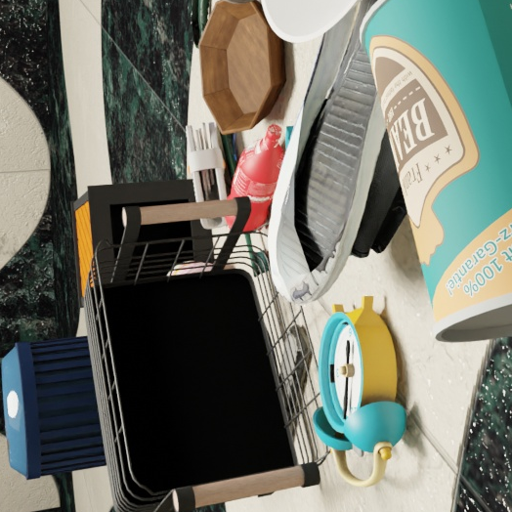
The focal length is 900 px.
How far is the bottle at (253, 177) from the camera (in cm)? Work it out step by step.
Edges: (272, 123), (245, 231)
Physical size across the view ~ 10.1 cm
Apparent size = sqrt((272 - 245)**2 + (231 - 123)**2) = 111 px
Distance from the camera = focal length * physical size / apparent size = 900 * 10.1 / 111 = 81.9 cm
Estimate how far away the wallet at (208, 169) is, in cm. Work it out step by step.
Edges: (199, 125), (216, 227)
Physical size across the view ~ 11.1 cm
Apparent size = sqrt((216 - 199)**2 + (227 - 125)**2) = 103 px
Distance from the camera = focal length * physical size / apparent size = 900 * 11.1 / 103 = 97.0 cm
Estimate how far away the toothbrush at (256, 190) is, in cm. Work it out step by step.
Edges: (268, 125), (243, 234)
Physical size across the view ~ 11.3 cm
Apparent size = sqrt((268 - 243)**2 + (234 - 125)**2) = 112 px
Distance from the camera = focal length * physical size / apparent size = 900 * 11.3 / 112 = 90.8 cm
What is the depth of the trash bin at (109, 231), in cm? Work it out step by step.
Edges: (75, 236), (211, 236)
Physical size across the view ~ 16.8 cm
Apparent size = 211 - 75 = 136 px
Distance from the camera = focal length * physical size / apparent size = 900 * 16.8 / 136 = 111.2 cm
